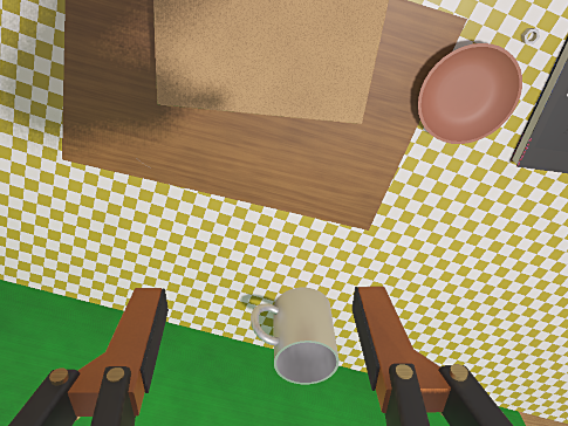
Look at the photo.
From the lens, the nut at (534, 36) is about 436 mm away.
Between the box at (267, 28) and the mug at (300, 325), the one lying at greater depth is the mug.
Taking depth into account, the bowl at (470, 94) and the nut at (534, 36) are 72 mm apart.
